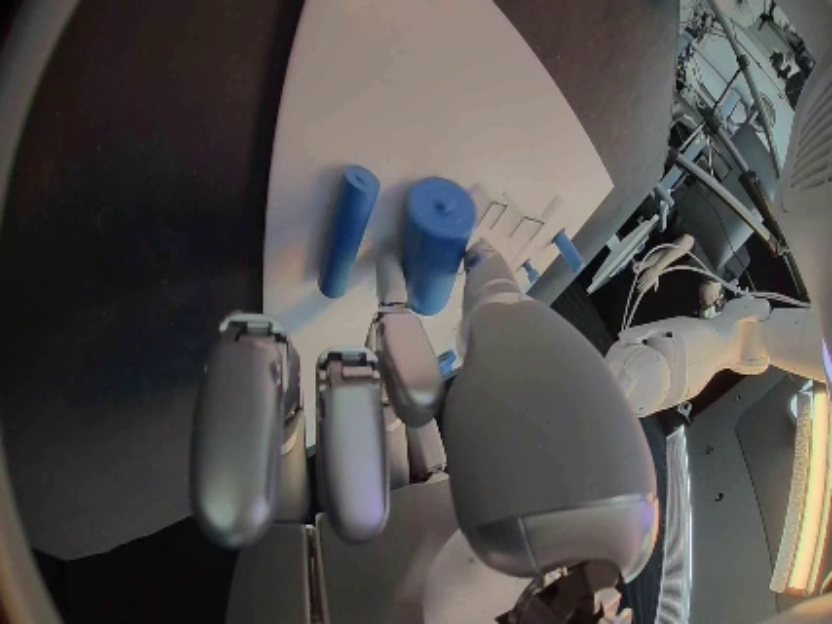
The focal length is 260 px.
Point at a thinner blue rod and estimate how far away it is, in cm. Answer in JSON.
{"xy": [347, 229], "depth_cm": 9.0}
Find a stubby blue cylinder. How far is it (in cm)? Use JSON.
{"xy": [435, 240], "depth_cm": 10.9}
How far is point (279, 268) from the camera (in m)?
0.098
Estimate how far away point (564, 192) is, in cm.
21.7
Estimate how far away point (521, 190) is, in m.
0.172
